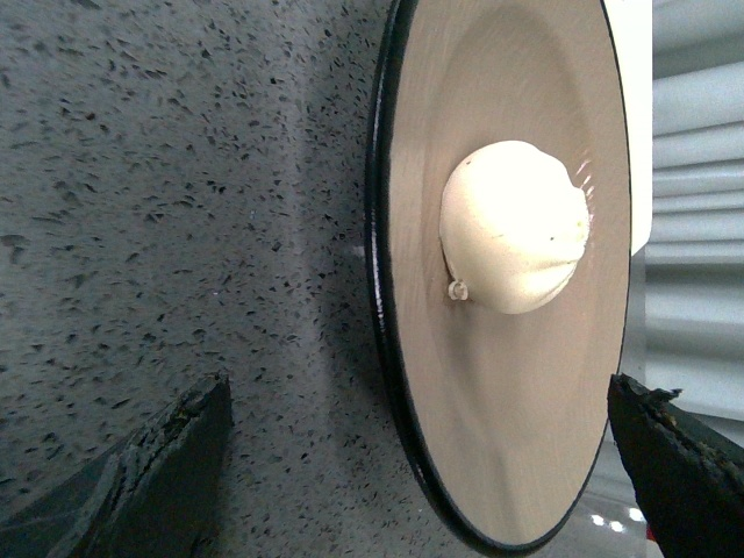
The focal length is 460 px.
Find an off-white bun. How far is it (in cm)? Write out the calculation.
Position in the image: (515, 215)
Opposite edges: (514, 141), (514, 313)
Span in the image = 313 - 141 = 172 px
Actual span: about 5.5 cm
Distance from the camera = focal length * actual span / span in the image = 460 * 5.5 / 172 = 14.7 cm
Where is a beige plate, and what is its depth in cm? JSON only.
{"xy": [505, 403], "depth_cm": 18.4}
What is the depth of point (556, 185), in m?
0.14
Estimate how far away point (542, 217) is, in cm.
13.7
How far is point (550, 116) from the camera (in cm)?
21.7
